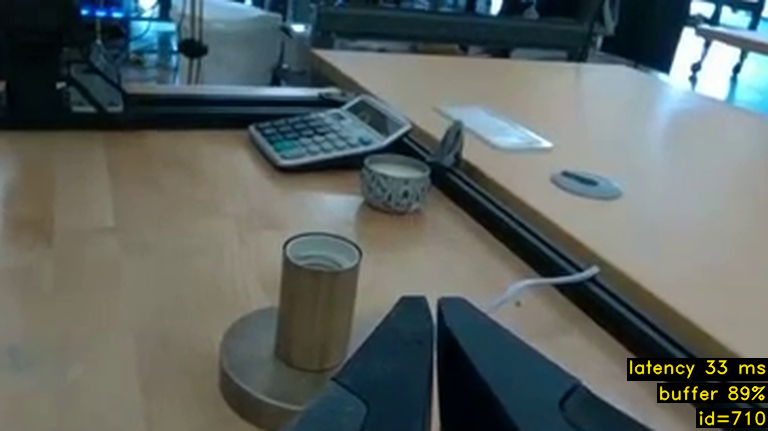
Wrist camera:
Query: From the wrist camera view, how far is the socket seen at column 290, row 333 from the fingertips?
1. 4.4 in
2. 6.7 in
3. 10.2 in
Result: 3. 10.2 in
